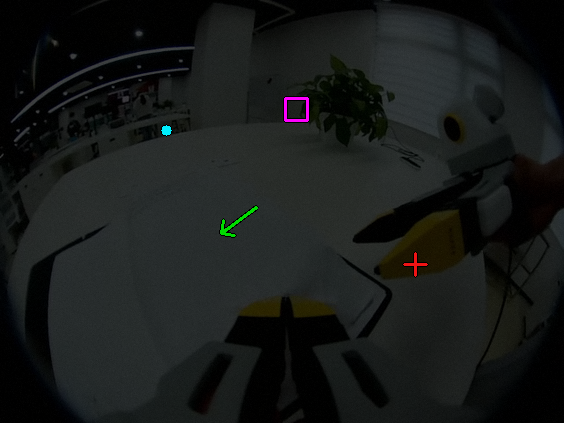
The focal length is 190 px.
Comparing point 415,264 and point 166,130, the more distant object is point 166,130.
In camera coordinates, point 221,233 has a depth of 200 millimetres.
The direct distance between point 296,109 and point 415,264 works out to 3004 millimetres.
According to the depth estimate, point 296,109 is 2601 millimetres from the camera.
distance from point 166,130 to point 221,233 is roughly 4957 millimetres
